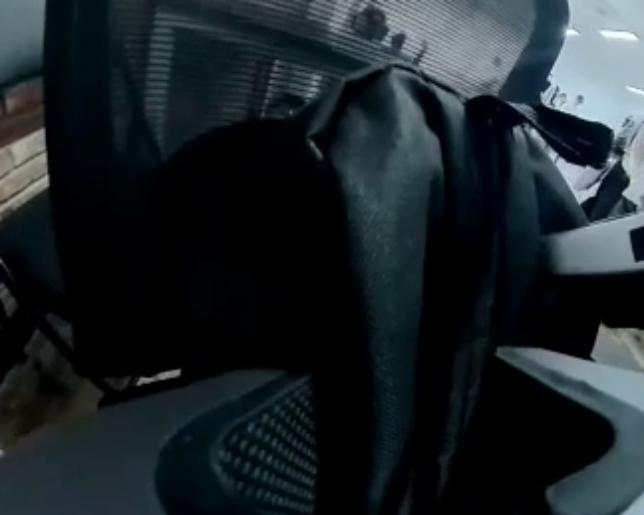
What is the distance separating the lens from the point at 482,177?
0.101m

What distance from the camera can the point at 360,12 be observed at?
0.211 m

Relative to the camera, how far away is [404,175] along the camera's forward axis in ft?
0.297

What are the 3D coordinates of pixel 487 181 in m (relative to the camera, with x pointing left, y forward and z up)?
(-0.063, 0.101, 0.029)

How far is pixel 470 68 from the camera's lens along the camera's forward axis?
26.3 cm

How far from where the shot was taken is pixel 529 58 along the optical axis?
25.7cm

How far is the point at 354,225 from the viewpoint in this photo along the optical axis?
86 mm

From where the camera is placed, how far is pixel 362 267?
0.085 metres

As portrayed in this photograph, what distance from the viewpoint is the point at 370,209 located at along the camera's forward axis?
87 mm

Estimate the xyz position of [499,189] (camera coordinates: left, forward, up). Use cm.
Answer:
(-6.9, 10.1, 2.6)

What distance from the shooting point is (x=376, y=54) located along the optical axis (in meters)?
0.239
